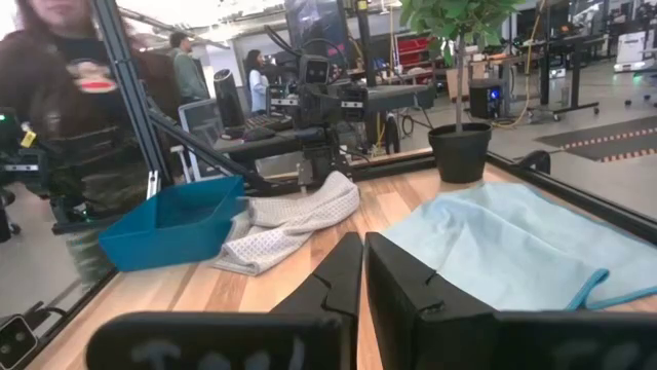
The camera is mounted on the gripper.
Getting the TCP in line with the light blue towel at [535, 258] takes 22 cm right and 15 cm down.
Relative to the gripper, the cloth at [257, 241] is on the left.
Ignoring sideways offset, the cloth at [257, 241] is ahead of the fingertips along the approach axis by 35 cm.
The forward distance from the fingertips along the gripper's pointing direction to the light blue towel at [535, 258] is 22 cm.
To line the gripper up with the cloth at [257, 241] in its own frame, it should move 12 cm left and 20 cm down.
